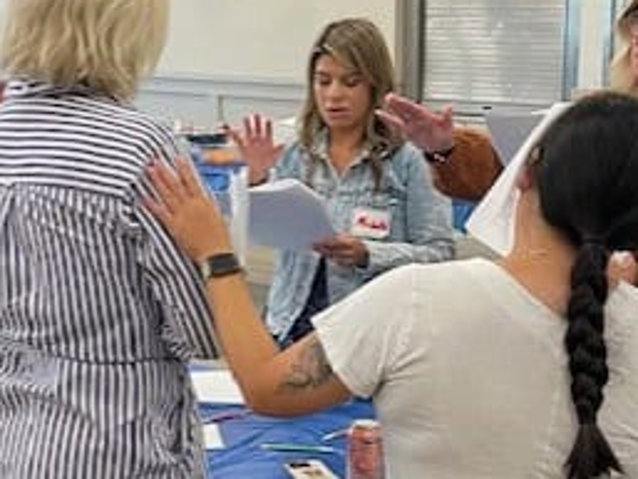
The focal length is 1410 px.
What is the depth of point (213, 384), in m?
2.934
